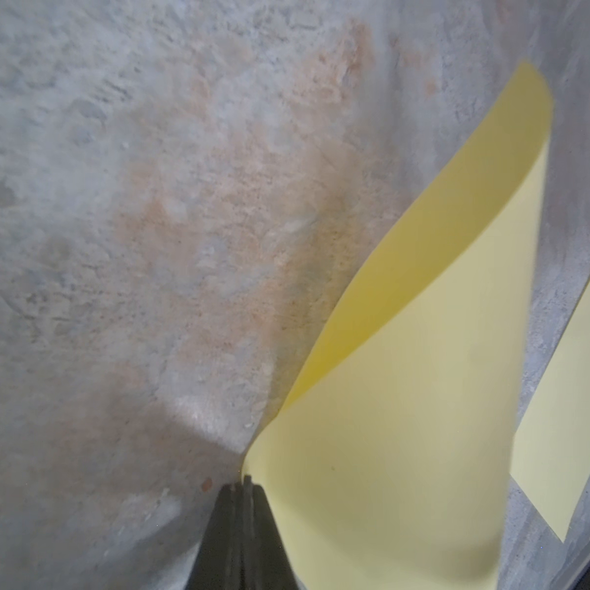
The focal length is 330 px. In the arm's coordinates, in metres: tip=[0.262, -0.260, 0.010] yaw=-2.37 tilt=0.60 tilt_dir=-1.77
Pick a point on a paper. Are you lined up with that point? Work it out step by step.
Paper: at (580, 390)
Where the gripper would land if lowered straight down: (246, 493)
Offset right in the image ≈ 0.242 m
Offset up in the image ≈ -0.018 m, ignoring height (the point only appears above the landing spot because of the viewpoint)
Image right, in the arm's axes = (cos(yaw), sin(yaw)) = (cos(-2.37), sin(-2.37)) = (-0.717, -0.697)
Image up, in the arm's axes = (-sin(yaw), cos(yaw)) = (0.697, -0.717)
Move = offset right · image right + offset up · image up = 0.242 · (-0.717, -0.697) + (-0.018) · (0.697, -0.717) = (-0.186, -0.156) m
Goal = tip + move = (0.262, -0.260) + (-0.186, -0.156) = (0.076, -0.416) m
Distance to move = √((-0.186)² + (-0.156)²) = 0.243 m
Lined up (within 0.02 m)? 0.243 ≥ 0.02, so no
